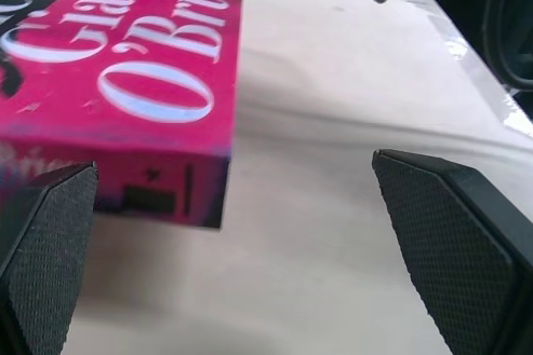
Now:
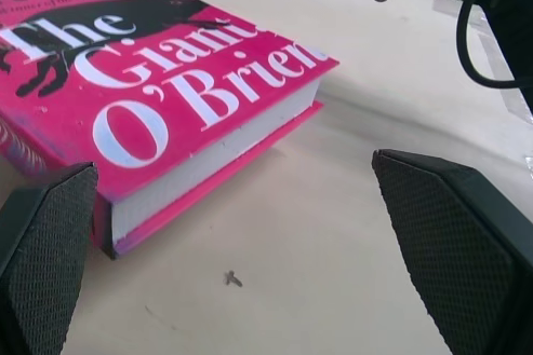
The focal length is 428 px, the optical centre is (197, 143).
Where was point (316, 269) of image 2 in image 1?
out of view
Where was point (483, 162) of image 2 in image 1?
hidden
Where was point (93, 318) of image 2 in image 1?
out of view
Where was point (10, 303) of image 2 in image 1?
on the gripper
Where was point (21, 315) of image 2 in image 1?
on the gripper
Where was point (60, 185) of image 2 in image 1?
on the gripper
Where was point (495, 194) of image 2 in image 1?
on the gripper
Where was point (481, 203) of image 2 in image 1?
on the gripper
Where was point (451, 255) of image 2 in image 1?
on the gripper
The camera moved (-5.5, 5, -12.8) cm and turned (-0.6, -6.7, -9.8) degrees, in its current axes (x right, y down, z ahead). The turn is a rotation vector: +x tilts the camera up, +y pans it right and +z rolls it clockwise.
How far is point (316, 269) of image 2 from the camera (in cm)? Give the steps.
In image 1: out of view, so can't triangulate
Depth ~ 19.2 cm
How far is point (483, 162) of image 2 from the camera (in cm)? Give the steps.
In image 1: hidden, so can't triangulate
Depth ~ 28.5 cm
